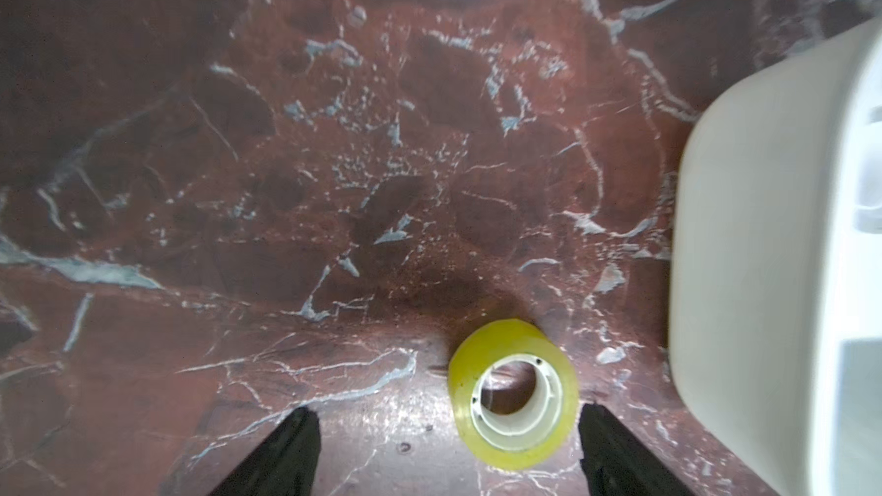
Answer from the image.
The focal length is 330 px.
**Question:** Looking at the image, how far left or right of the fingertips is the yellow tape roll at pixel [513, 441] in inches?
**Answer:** right: 1.0

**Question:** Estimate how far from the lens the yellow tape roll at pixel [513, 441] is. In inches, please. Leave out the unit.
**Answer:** 4.9

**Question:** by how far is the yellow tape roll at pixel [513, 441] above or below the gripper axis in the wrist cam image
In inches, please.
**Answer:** down: 1.4

